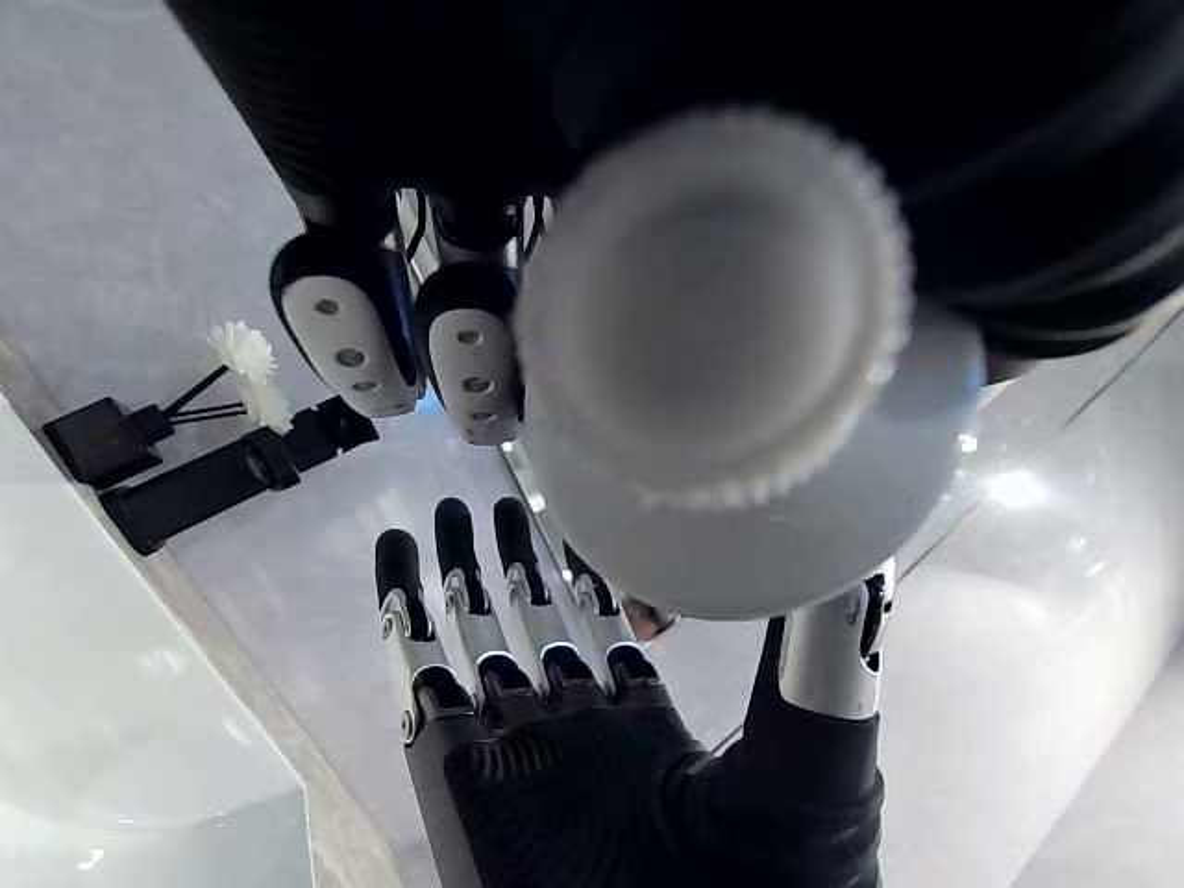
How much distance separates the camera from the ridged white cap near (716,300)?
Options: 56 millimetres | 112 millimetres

56 millimetres

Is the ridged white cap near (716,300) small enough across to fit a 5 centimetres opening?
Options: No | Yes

Yes

